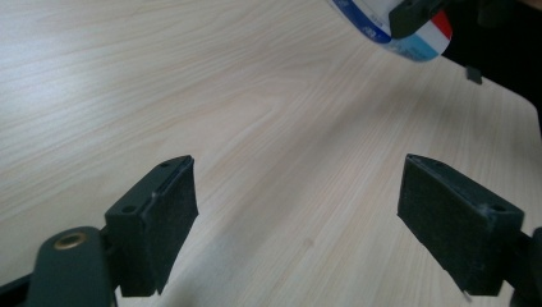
(1) Camera distance of the toothpaste tube at <417, 47>? A rough figure will do. Answer in a sentence.
Solution: The depth is 0.21m.
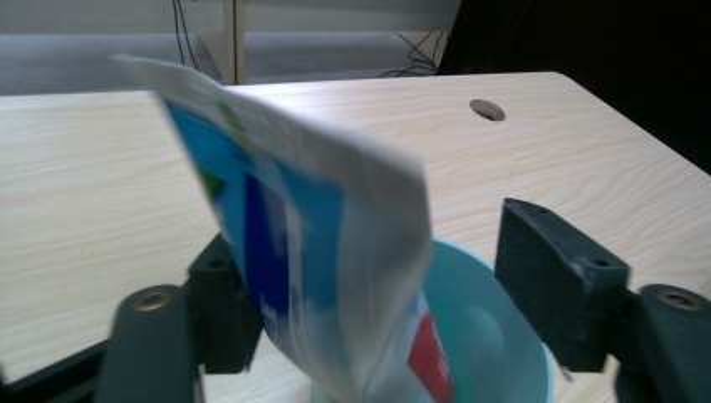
(2) Camera distance of the surface at <109, 84>? A rough figure will do. Answer in a sentence.
Solution: The depth is 1.26m.
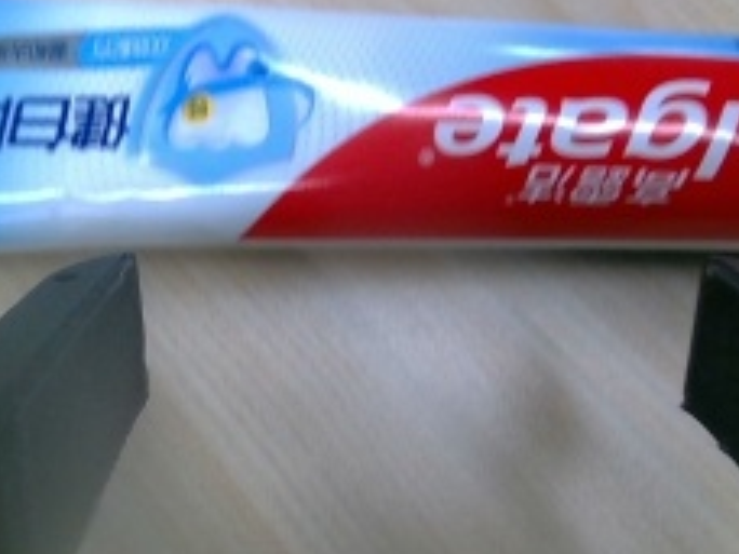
(3) Camera distance of the tube at <397, 137>? A rough figure will do. Answer in a sentence.
Solution: The depth is 0.11m.
